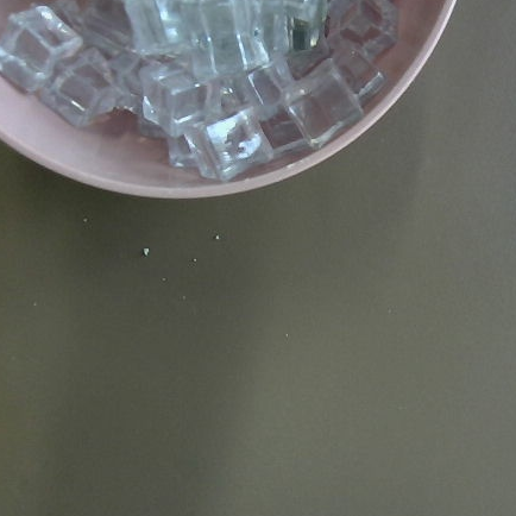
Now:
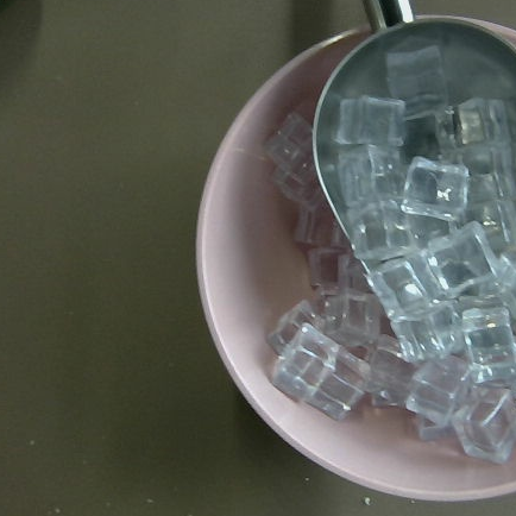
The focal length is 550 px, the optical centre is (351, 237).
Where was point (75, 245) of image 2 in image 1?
out of view
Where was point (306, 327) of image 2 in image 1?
[43, 10]
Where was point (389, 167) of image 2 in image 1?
out of view
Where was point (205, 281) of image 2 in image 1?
out of view
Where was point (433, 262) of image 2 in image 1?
out of view
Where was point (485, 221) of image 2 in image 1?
out of view
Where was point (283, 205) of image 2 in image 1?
out of view
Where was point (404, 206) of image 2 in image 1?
out of view
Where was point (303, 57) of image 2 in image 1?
out of view
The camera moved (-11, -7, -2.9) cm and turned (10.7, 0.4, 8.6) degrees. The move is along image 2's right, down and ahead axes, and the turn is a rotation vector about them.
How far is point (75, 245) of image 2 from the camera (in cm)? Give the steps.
Match in image 1: out of view, so can't triangulate
Depth ≈ 32.4 cm
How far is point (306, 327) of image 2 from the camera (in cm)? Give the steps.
Match in image 1: (43, 10)
Lens distortion: small
With the camera's turn undone = (43, 10) rotated by (-10.7, -0.4, -8.6) degrees = (31, 167)
Shift in x = 31 - 306 = -275 px
Pixels from centre = 31 - 351 = -320 px
Depth = (focal length * move right - pixels from centre * move ahead) / shift = (550 * (-11) - (-320) * (-2.9)) / (-275) = (-6050 - 928) / (-275) = -6978 / (-275) = 25.4 cm
